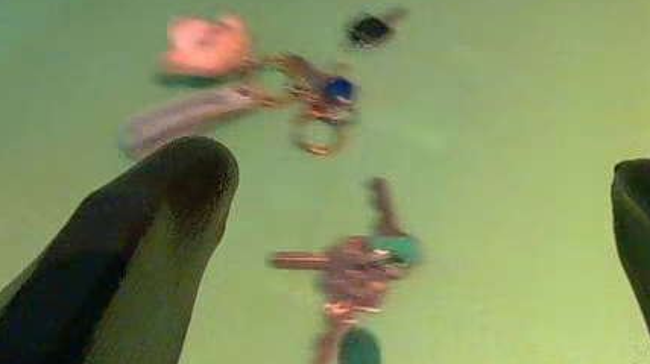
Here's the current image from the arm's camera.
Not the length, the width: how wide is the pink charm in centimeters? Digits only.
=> 3.7
